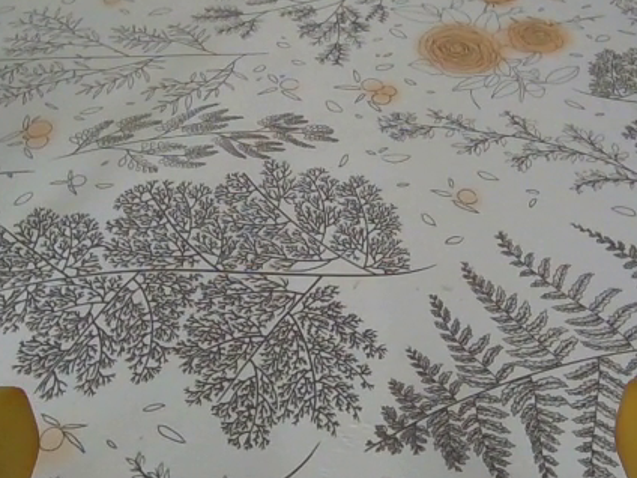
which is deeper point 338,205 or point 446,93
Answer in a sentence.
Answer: Out of point 338,205 and point 446,93, the one further from the camera is point 446,93.
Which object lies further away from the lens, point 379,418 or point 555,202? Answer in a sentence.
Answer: Checking point 379,418 against point 555,202, the farther from the camera turns out to be point 555,202.
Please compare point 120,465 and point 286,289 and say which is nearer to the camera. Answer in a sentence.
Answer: Of point 120,465 and point 286,289, nearest the camera position is point 120,465.
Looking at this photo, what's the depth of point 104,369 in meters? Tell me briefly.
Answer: The camera's distance to point 104,369 comes out to 0.181 m.
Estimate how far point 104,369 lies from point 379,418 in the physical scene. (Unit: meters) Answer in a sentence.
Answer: A straight line from point 379,418 to point 104,369 would be 0.084 m long.
